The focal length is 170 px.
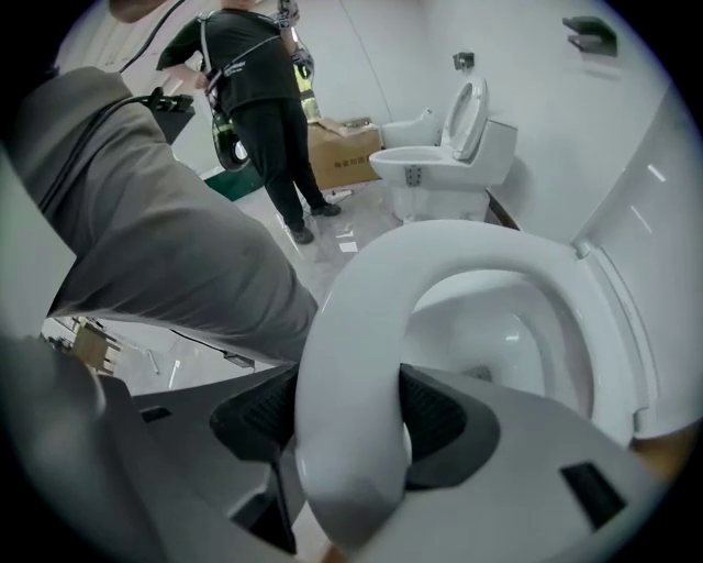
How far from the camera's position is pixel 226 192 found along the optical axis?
2.060 meters

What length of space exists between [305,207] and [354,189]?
45.7 cm

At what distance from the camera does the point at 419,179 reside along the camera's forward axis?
660mm

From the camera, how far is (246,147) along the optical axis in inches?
25.56

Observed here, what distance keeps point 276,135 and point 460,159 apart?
92.9 centimetres

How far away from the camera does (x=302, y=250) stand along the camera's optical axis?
1040mm

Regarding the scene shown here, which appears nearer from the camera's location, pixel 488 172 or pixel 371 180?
pixel 488 172

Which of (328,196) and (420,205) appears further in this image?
(328,196)

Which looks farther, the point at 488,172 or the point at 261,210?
the point at 261,210

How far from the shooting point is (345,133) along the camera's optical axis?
1126 millimetres

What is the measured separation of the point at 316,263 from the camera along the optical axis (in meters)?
0.949

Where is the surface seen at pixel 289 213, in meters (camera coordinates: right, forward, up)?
(-0.394, 0.997, 0.442)

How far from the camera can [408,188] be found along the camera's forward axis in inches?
30.37

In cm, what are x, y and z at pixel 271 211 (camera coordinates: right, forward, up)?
(-78.4, 150.0, 70.5)

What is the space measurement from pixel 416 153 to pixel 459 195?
13.46 inches

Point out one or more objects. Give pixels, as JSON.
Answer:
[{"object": "toilet seat", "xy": [363, 276]}, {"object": "bowl", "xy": [500, 335]}, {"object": "hinge", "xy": [582, 252]}]

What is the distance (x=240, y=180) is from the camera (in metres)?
2.014

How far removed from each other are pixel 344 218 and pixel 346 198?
0.296m
